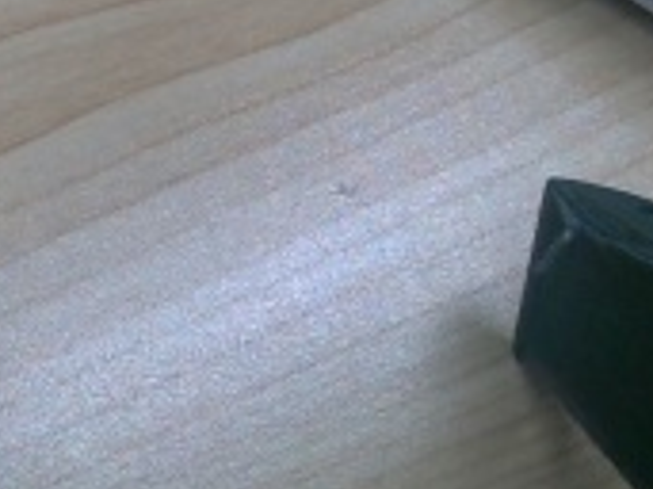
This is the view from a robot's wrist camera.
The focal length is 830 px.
Could you estimate how far the spot at pixel (582, 74) is from the camera? Answer: about 134 mm
Give me the depth of the spot at pixel (399, 368). Answer: about 108 mm
Between the spot at pixel (391, 78) and the spot at pixel (246, 357), what's closest to the camera? Answer: the spot at pixel (246, 357)
Pick the farther one: the spot at pixel (528, 28) or the spot at pixel (311, 357). Answer: the spot at pixel (528, 28)
